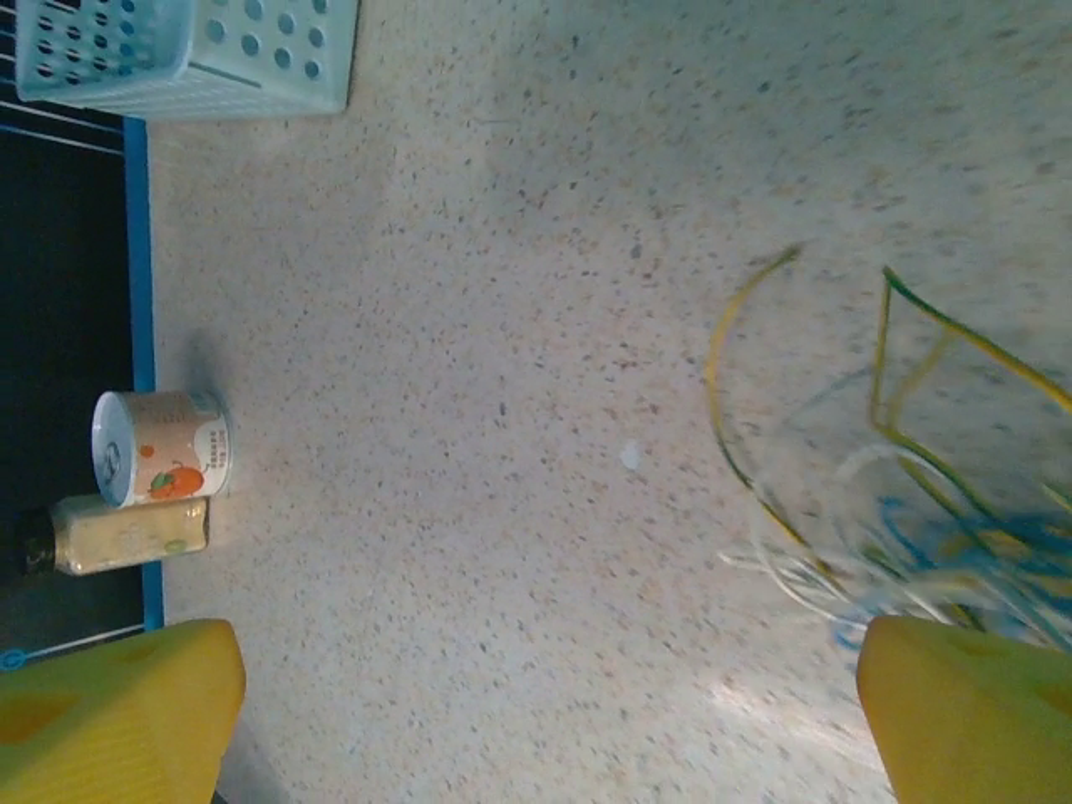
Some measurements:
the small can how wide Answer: 9.2 centimetres
